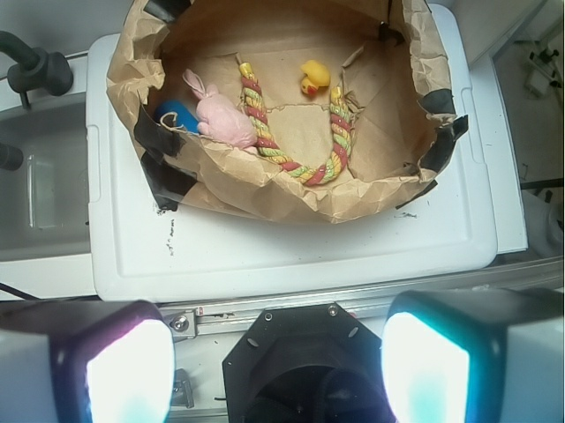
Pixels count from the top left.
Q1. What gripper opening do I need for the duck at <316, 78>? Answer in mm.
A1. 25 mm

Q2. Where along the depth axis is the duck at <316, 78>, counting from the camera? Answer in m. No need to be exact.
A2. 0.28 m

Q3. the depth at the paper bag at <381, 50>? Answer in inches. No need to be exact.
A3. 11 in

